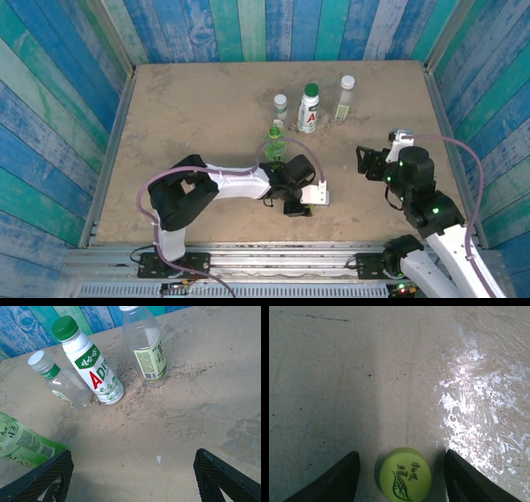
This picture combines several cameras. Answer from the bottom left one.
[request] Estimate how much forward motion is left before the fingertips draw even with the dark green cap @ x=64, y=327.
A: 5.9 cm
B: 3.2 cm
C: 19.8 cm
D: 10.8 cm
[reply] C: 19.8 cm
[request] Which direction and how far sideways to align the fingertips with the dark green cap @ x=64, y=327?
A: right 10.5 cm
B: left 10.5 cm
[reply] B: left 10.5 cm
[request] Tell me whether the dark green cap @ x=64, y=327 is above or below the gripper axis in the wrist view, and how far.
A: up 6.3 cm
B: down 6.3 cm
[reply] A: up 6.3 cm
